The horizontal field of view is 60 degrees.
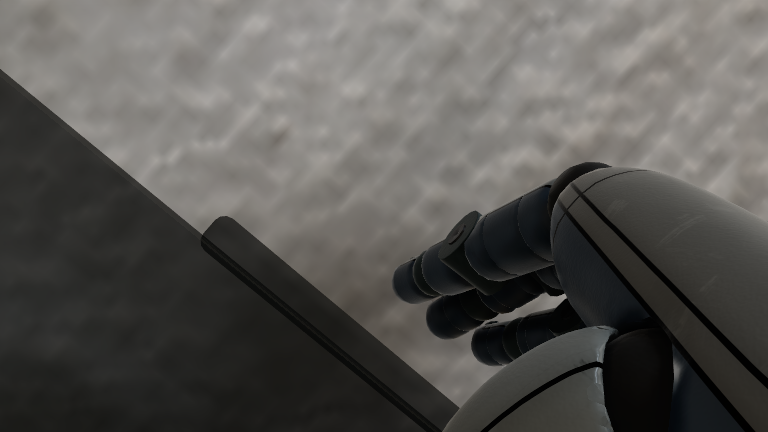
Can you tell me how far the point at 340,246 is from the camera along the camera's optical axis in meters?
0.297

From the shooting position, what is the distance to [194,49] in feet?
0.921

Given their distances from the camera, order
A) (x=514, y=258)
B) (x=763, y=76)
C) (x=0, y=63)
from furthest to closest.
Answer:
(x=763, y=76)
(x=0, y=63)
(x=514, y=258)

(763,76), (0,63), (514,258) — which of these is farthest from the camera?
(763,76)

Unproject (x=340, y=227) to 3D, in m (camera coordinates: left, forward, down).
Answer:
(0.019, 0.296, 0.005)

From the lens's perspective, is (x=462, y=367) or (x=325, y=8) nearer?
(x=325, y=8)

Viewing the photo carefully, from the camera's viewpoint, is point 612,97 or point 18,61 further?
point 612,97

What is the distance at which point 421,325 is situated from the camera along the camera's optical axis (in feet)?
1.000

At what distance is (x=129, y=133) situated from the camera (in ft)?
0.927

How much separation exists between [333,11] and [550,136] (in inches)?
4.32

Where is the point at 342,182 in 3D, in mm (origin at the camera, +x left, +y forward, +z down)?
(18, 293, -15)

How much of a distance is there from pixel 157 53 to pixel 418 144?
0.117m

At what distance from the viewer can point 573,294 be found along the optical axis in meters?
0.107

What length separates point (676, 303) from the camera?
0.262 ft

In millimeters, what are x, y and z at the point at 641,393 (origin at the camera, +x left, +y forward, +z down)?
(-29, 76, 20)

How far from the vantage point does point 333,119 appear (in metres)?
0.289

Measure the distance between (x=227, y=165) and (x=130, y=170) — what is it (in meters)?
0.041

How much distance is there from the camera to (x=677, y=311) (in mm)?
79

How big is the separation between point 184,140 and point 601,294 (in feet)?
0.743

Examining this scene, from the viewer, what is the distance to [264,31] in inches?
11.11

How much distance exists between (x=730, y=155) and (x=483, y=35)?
0.128m

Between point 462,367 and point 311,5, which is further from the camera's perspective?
point 462,367

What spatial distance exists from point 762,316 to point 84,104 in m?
0.273
